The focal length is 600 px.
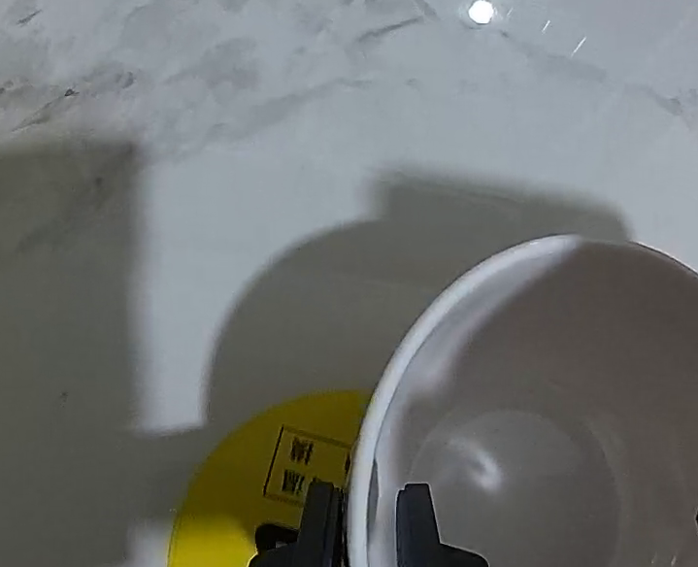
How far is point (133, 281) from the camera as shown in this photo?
16.1 cm

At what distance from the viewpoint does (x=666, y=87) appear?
0.240 meters

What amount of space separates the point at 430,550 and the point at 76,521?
0.318 ft

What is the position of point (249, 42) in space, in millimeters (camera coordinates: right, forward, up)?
(-35, 200, 87)

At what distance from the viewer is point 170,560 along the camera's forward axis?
136mm

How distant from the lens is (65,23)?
0.190 m

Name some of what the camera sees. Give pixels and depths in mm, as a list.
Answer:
- marble counter [279,98]: 192 mm
- white bowl [580,457]: 151 mm
- yellow warning sticker [259,516]: 145 mm

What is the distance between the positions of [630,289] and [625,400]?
0.119 feet

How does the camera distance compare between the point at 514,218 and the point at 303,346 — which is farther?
the point at 514,218

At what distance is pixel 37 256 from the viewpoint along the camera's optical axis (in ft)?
0.518

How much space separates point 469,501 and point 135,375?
9.5 cm

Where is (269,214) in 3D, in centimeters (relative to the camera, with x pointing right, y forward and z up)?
(-2.4, 17.6, 2.1)

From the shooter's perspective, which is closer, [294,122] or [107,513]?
[107,513]

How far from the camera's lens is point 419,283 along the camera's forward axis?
0.177 m

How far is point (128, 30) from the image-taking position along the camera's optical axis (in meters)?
0.193

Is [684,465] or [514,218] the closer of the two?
[684,465]

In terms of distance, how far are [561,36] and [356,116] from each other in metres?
0.112

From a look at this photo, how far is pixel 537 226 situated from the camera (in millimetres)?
194
